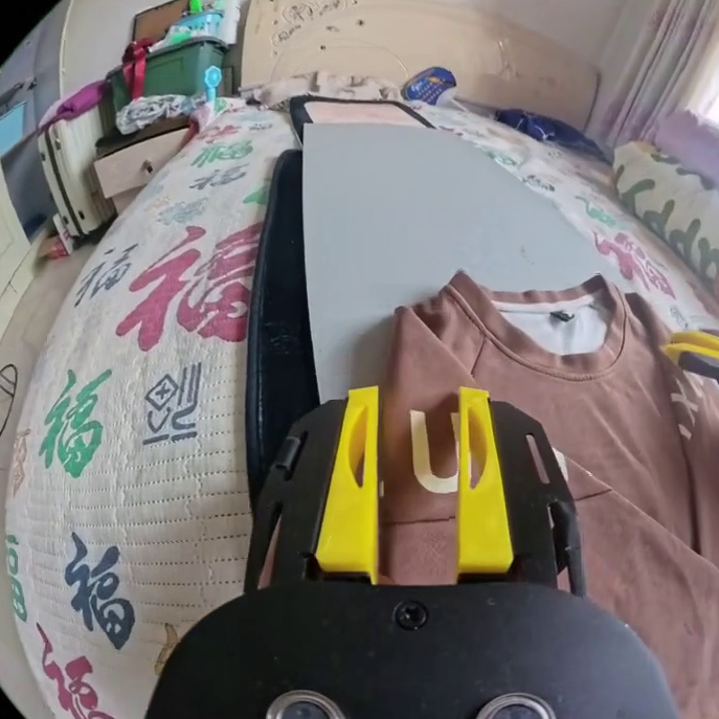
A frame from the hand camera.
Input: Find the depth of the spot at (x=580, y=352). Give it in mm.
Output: 294
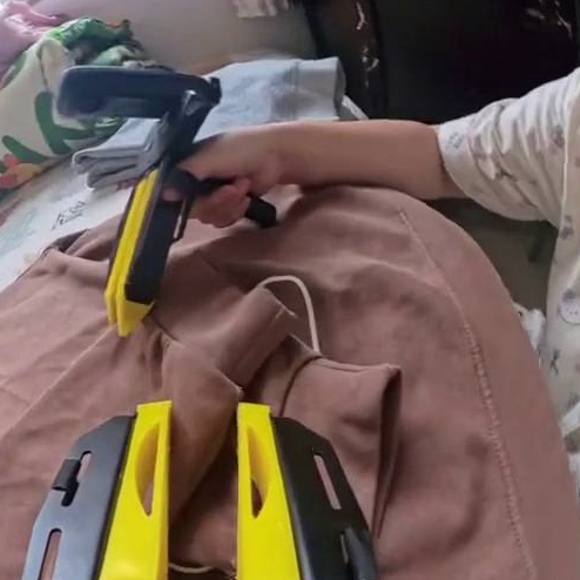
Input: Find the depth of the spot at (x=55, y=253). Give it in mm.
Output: 438
